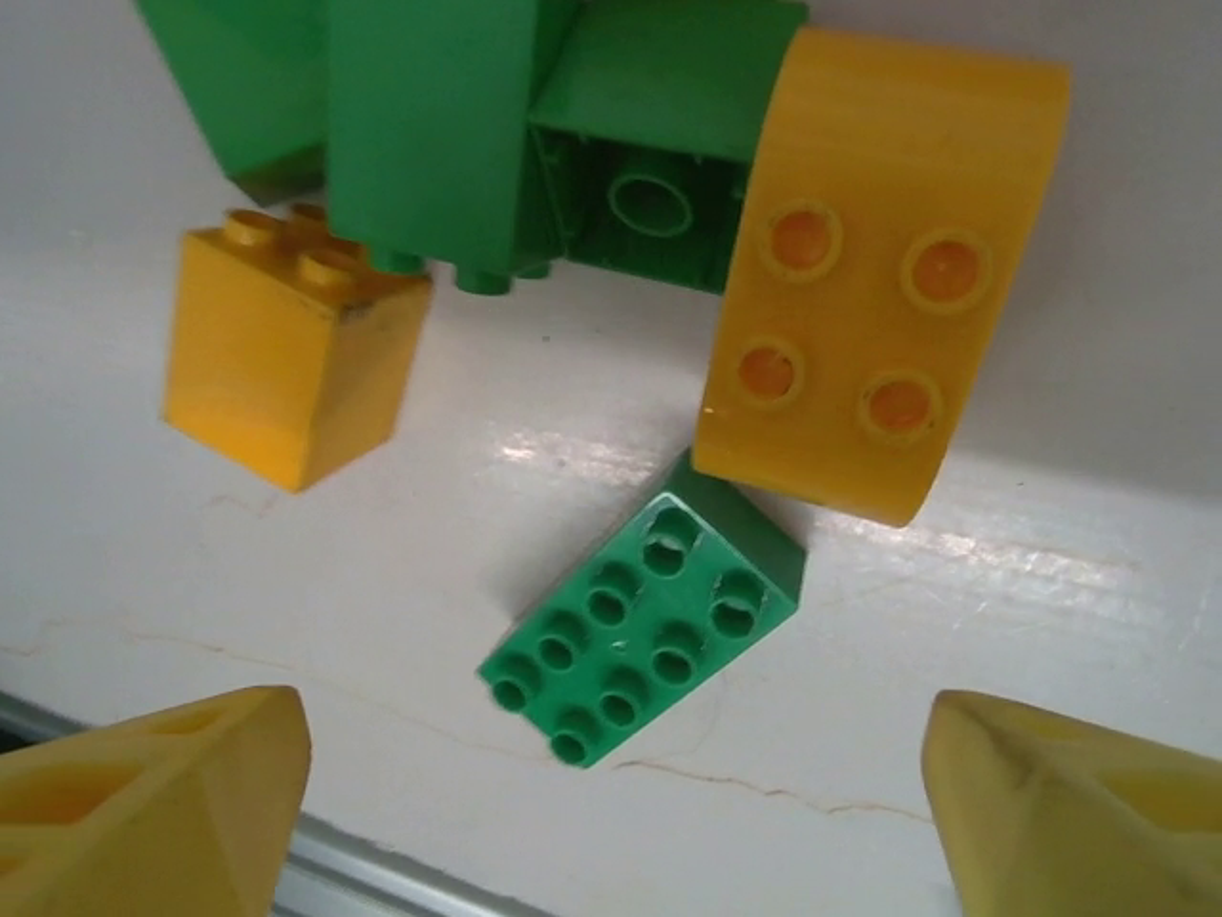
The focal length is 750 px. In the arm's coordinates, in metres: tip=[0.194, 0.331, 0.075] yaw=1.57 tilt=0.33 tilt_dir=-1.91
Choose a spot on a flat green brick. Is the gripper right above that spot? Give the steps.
Flat green brick: at (640, 631)
Going straight down, the gripper lands at: (690, 571)
Gap right in the image ≈ -0.009 m
Gap up in the image ≈ -0.015 m
Image right, in the arm's axes = (cos(yaw), sin(yaw)) = (cos(1.57), sin(1.57)) = (0.001, 1.000)
Image up, in the arm's axes = (-sin(yaw), cos(yaw)) = (-1.000, 0.001)
Move = gap right * image right + gap up * image up = -0.009 * (0.001, 1.000) + (-0.015) * (-1.000, 0.001) = (0.015, -0.009) m
New position = tip + move = (0.194, 0.331) + (0.015, -0.009) = (0.209, 0.322) m
Length of the move = sqrt(0.015^2 + (-0.009)^2) = 0.017 m
Lined up (within 0.02 m)? 0.017 < 0.02, so yes
